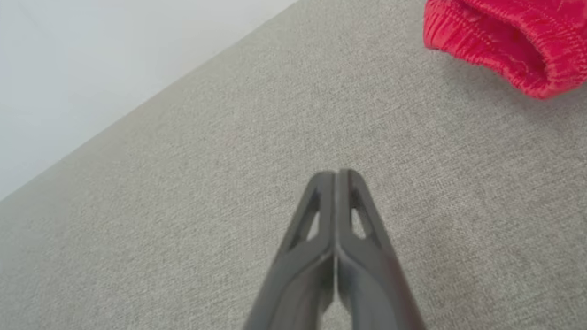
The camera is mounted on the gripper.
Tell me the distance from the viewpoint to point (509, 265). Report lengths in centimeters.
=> 13.5 cm.
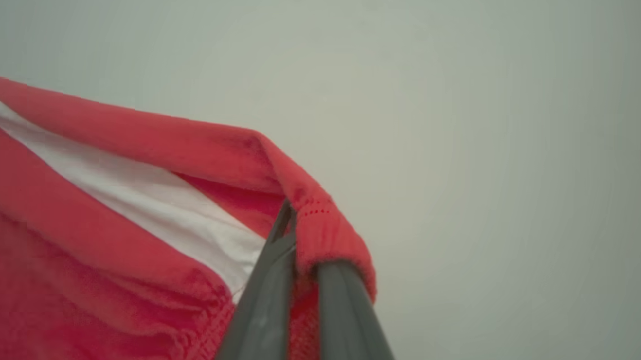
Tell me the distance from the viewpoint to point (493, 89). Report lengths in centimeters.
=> 27.7 cm.
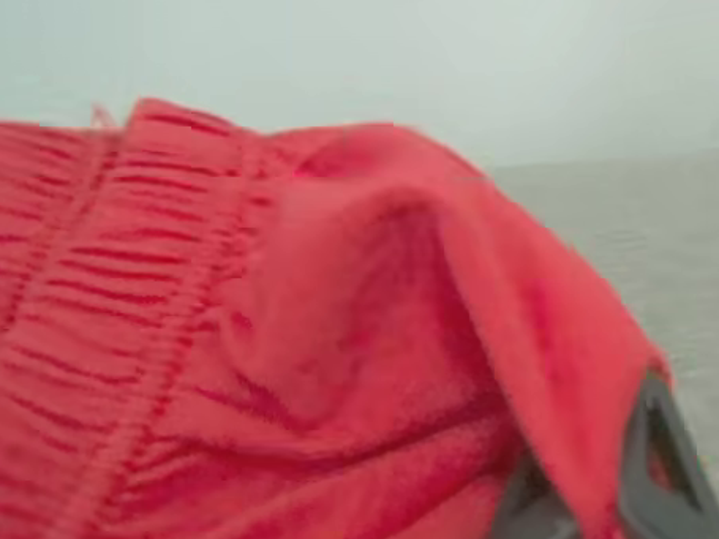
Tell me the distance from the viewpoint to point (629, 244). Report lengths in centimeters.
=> 21.8 cm.
